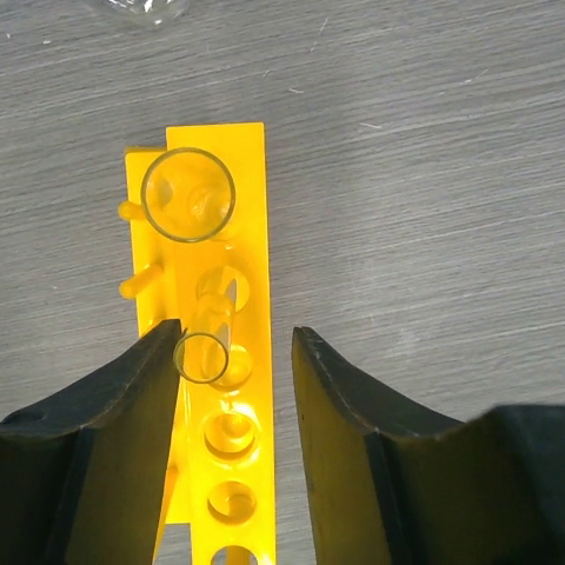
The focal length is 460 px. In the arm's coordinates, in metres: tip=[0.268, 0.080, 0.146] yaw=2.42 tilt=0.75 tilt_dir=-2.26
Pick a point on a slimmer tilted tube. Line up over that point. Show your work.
Slimmer tilted tube: pixel (204, 353)
Spot straight below the gripper: (239, 315)
Error right in the image ≈ -0.009 m
Error up in the image ≈ -0.004 m
Image right, in the arm's axes = (cos(yaw), sin(yaw)) = (cos(2.42), sin(2.42)) = (-0.751, 0.661)
Image up, in the arm's axes = (-sin(yaw), cos(yaw)) = (-0.661, -0.751)
Move = error right * image right + error up * image up = -0.009 * (-0.751, 0.661) + (-0.004) * (-0.661, -0.751) = (0.009, -0.003) m
Target = tip + move = (0.268, 0.080) + (0.009, -0.003) = (0.277, 0.077) m
Length of the move = sqrt(0.009^2 + (-0.003)^2) = 0.009 m
Lined up to begin with (within 0.02 m)? 0.009 < 0.02, so yes
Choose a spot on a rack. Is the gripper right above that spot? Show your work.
Rack: pixel (247, 212)
Spot straight below the gripper: (239, 315)
Error right in the image ≈ 0.003 m
Error up in the image ≈ 0.042 m
Image right, in the arm's axes = (cos(yaw), sin(yaw)) = (cos(2.42), sin(2.42)) = (-0.751, 0.661)
Image up, in the arm's axes = (-sin(yaw), cos(yaw)) = (-0.661, -0.751)
Move = error right * image right + error up * image up = 0.003 * (-0.751, 0.661) + 0.042 * (-0.661, -0.751) = (-0.030, -0.030) m
Target = tip + move = (0.268, 0.080) + (-0.030, -0.030) = (0.238, 0.050) m
Length of the move = sqrt((-0.030)^2 + (-0.030)^2) = 0.042 m
Lined up (within 0.02 m)? 0.042 >= 0.02, so no
